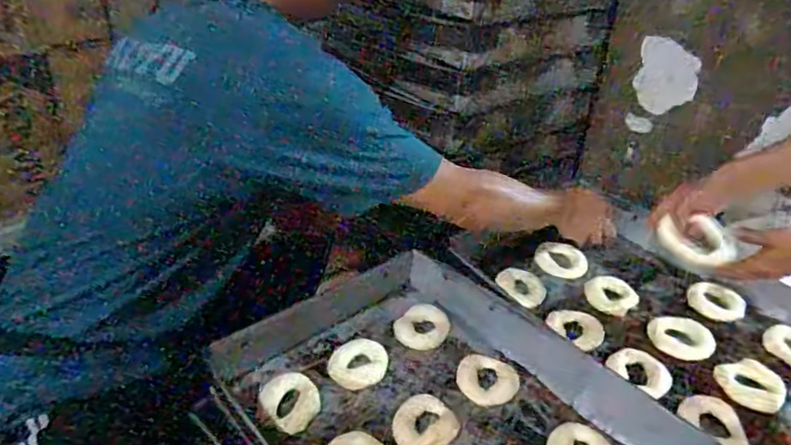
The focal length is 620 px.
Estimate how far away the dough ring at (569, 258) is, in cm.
101.9
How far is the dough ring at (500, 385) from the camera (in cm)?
77.9
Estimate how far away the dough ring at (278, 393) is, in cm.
73.1
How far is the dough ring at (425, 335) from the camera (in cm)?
86.4
